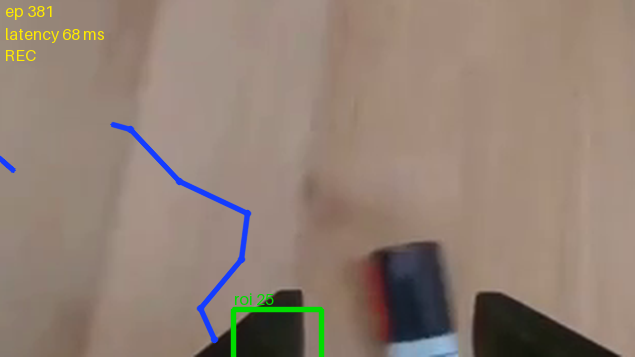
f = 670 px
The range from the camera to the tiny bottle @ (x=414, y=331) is 16.4 cm.
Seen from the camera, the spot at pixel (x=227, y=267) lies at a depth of 16.8 cm.
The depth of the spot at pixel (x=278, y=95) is 18.4 cm.
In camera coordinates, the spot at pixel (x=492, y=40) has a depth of 21.1 cm.
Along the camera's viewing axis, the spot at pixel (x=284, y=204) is 17.7 cm out.
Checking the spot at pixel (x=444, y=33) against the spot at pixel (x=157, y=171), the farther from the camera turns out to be the spot at pixel (x=444, y=33).
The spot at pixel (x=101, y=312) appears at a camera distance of 15.6 cm.
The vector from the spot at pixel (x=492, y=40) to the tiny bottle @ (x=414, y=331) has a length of 10.0 cm.
